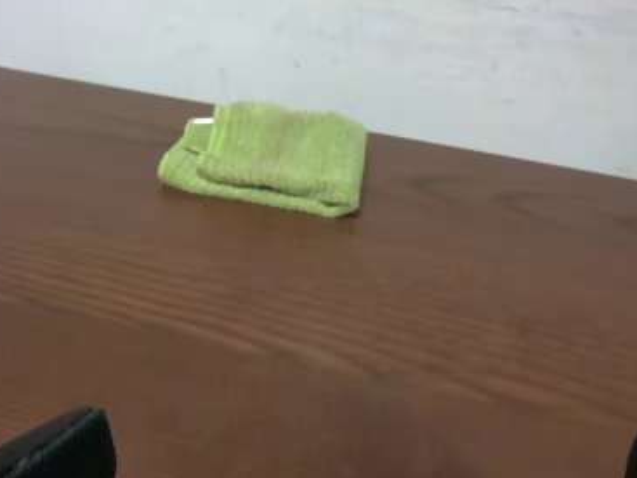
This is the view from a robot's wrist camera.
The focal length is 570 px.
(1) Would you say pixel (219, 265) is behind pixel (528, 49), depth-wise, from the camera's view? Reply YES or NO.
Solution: NO.
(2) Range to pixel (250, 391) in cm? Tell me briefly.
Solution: Roughly 31.1 cm from the viewpoint.
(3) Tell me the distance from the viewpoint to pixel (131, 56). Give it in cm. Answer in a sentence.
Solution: Pixel (131, 56) sits about 65.7 cm away.
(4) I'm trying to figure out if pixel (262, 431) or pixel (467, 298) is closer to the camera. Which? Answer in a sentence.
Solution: That would be pixel (262, 431).
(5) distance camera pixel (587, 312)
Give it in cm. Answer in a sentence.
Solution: I'd say 38.6 cm.
